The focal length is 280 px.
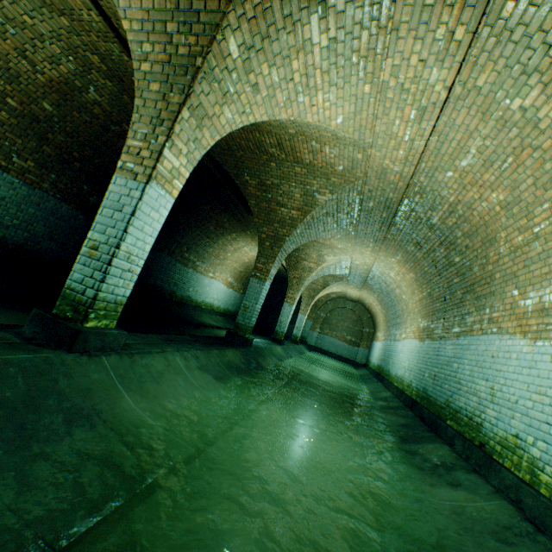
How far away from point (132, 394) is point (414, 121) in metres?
4.96

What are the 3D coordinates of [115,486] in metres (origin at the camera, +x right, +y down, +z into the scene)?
(-0.99, 1.29, 1.69)

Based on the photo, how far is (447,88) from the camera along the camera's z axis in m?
3.37

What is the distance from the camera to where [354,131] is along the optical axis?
4.60 metres

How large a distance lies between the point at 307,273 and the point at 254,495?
10255mm

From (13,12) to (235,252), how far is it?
11.5m

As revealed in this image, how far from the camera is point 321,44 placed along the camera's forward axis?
3227mm

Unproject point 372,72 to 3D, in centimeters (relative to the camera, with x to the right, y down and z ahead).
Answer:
(125, -264, 359)

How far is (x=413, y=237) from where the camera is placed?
23.7ft

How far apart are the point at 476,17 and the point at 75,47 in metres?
6.21

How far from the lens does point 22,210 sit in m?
6.19

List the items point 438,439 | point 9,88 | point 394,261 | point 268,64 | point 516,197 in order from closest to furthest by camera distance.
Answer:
point 268,64 → point 516,197 → point 438,439 → point 9,88 → point 394,261

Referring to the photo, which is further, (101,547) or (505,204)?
(505,204)

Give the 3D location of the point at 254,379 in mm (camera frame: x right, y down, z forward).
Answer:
(-438, 2071, 5500)

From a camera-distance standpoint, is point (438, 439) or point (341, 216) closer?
point (438, 439)

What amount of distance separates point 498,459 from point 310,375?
670 centimetres

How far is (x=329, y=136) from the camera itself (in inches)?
195

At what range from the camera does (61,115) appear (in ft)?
19.5

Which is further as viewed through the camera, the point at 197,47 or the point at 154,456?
the point at 197,47

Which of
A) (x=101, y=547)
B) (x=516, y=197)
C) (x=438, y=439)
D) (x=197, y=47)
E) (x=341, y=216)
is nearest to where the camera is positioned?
(x=101, y=547)

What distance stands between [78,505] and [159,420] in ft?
3.73

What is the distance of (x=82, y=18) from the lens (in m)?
4.27

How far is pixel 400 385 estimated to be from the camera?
8.91m
